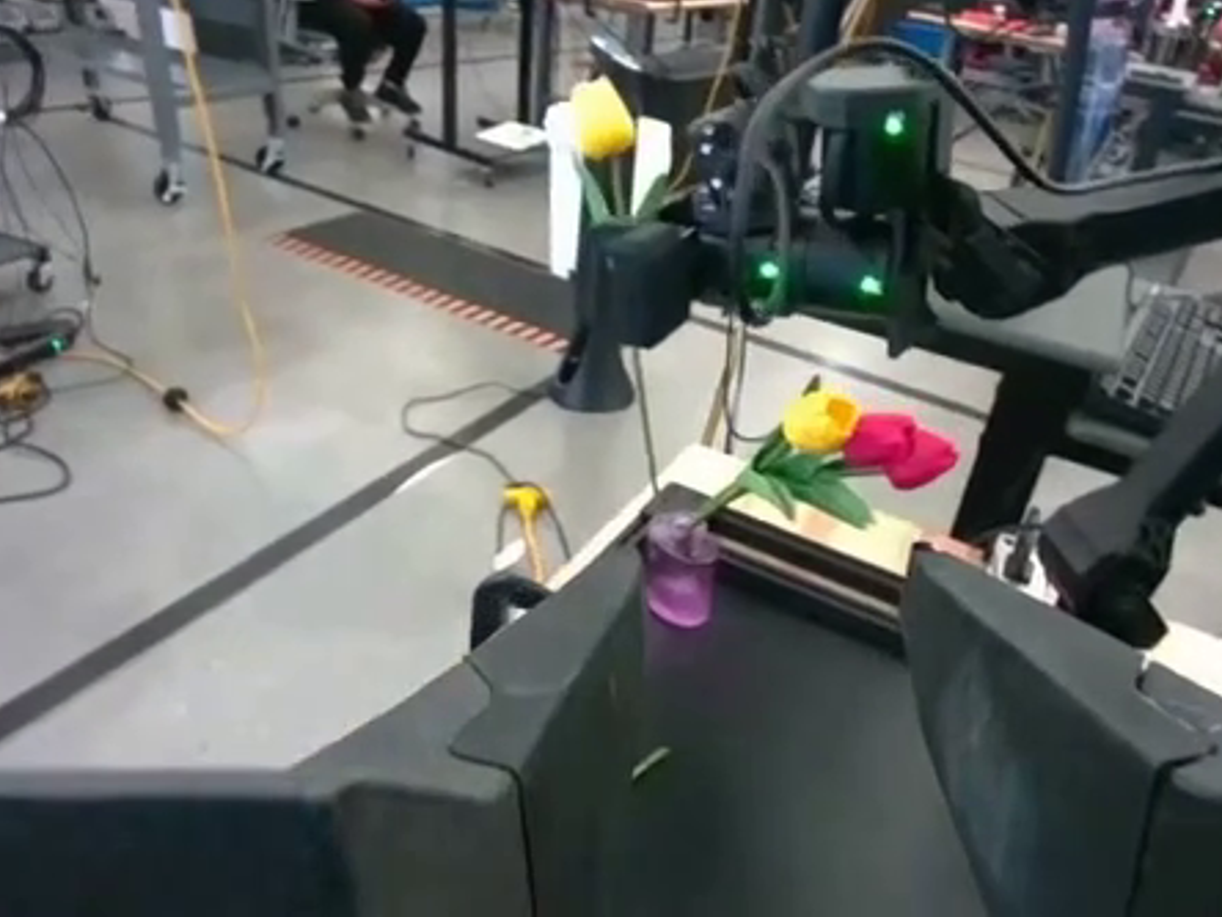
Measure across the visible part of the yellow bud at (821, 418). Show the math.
True size ≈ 3.8 cm
Endpoints: (801, 452), (836, 393)
Apparent size = √((836 - 801)² + (452 - 393)²) = 69 px
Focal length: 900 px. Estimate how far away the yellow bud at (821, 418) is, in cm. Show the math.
Distance = focal length · true size / apparent size = 900 · 3.8 / 69 = 49.6 cm
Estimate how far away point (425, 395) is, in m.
2.59
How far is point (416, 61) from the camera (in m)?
4.86
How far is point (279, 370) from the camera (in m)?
2.61
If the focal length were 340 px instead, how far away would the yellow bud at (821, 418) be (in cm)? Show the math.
Distance = focal length · true size / apparent size = 340 · 3.8 / 69 = 18.7 cm
